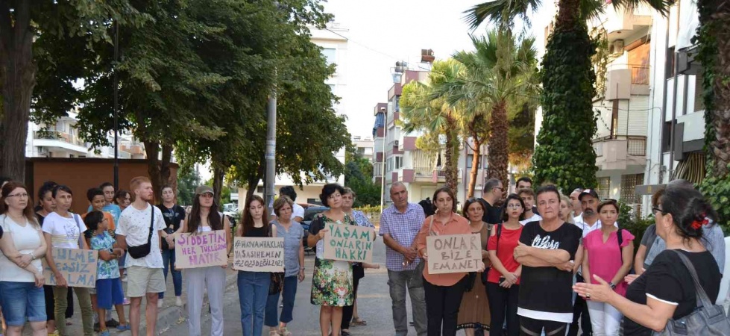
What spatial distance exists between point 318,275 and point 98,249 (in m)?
2.71

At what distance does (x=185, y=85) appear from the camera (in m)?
14.5

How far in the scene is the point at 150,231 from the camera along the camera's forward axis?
741 cm

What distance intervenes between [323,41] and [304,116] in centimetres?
4364

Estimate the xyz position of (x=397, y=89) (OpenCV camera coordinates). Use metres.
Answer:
(3.21, -7.63, 67.06)

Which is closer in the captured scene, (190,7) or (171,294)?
(171,294)

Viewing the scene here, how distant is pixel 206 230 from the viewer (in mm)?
7504

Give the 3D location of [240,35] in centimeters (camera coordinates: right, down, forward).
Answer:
(-300, -319, 1652)

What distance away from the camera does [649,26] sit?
933 inches

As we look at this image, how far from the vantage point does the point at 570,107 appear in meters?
14.6

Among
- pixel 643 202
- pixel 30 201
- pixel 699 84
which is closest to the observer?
pixel 30 201

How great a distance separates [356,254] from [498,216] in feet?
6.60

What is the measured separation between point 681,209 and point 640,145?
72.7 ft

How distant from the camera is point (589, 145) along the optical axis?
14789 millimetres

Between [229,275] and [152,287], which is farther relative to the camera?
[229,275]

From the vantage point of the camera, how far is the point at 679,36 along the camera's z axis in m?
11.9

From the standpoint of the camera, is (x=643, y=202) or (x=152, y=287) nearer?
(x=152, y=287)

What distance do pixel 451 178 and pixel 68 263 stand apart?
31.9m

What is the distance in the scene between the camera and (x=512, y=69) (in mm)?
24594

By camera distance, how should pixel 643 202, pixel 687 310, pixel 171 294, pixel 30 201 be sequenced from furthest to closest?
1. pixel 643 202
2. pixel 171 294
3. pixel 30 201
4. pixel 687 310

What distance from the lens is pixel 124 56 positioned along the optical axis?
1367cm

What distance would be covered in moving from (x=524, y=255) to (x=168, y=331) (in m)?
5.51

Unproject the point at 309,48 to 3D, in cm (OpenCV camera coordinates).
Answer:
(-196, -425, 2430)
